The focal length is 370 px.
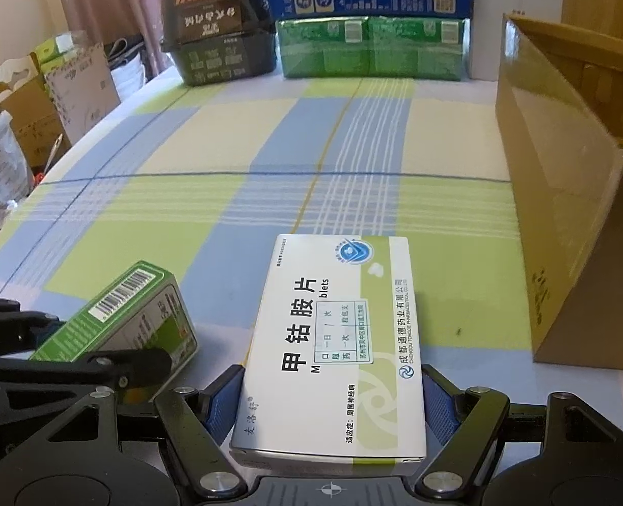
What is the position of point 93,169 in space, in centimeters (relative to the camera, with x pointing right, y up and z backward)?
(-27.9, 11.0, -42.4)

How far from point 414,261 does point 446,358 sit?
0.248ft

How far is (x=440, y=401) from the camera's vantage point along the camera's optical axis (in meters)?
0.105

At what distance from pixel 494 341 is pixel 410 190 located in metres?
0.151

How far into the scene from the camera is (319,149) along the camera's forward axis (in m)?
0.366

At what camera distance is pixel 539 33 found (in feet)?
0.986

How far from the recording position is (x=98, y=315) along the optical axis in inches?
6.33

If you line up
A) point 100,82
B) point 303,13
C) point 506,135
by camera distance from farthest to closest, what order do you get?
point 100,82 > point 303,13 > point 506,135

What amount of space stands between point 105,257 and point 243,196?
5.22 inches

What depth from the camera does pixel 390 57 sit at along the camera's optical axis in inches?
18.31

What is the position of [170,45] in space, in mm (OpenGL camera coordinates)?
(-220, 326, -504)

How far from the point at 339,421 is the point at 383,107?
391 mm

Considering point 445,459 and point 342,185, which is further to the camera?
point 342,185

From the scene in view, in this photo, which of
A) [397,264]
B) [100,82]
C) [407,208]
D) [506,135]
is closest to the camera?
[397,264]

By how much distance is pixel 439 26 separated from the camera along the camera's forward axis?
1.376 feet

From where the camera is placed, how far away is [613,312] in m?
0.135

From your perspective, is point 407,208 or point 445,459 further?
point 407,208

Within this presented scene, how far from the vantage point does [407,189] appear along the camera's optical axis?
30.5 centimetres

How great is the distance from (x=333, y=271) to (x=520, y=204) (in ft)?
0.587

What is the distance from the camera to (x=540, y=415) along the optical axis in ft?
0.248

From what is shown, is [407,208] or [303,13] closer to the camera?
[407,208]

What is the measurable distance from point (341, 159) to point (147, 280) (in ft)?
0.740

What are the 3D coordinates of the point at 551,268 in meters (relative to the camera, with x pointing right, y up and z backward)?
(0.123, -0.006, -0.169)
